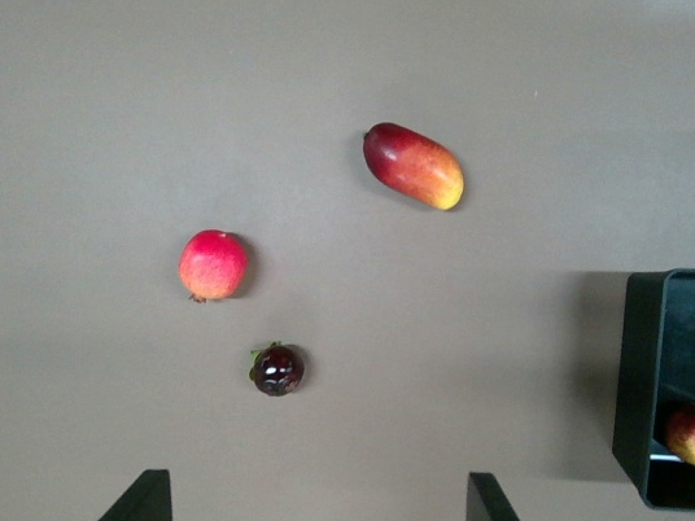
Given a 0.04 m finger opening, is the elongated red-yellow fruit seen at <414, 165> too wide?

yes

Toward the box seen at <638, 368>: must the pinkish-red round fruit seen at <213, 263> shift left or right in the frame?

right

What horizontal direction, left or right, takes the small dark round fruit seen at <278, 368> to the elongated red-yellow fruit seen at <414, 165> in this picture?

right

Is the box seen at <638, 368> down or up from the pinkish-red round fruit seen at <213, 263>, going by the image?

down

To put the pinkish-red round fruit seen at <213, 263> at the small dark round fruit seen at <278, 368>, which way in the frame must it move? Answer with up or down.

down

